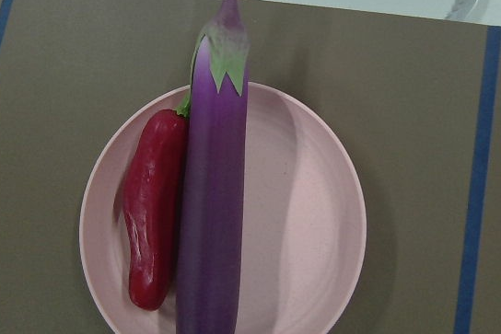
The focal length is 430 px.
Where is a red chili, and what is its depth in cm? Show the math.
Pixel: (153, 184)
Edge pixels: (142, 307), (160, 111)
Span in pixels = sqrt((160 - 142)^2 + (307 - 111)^2) = 197 px
Real span ≈ 13.5 cm
Depth = focal length * real span / span in pixels = 430 * 13.5 / 197 = 29.5 cm
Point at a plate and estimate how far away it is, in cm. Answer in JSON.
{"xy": [304, 236], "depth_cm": 30.5}
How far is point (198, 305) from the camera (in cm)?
27.2
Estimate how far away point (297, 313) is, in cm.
29.3
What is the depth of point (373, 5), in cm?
43.4
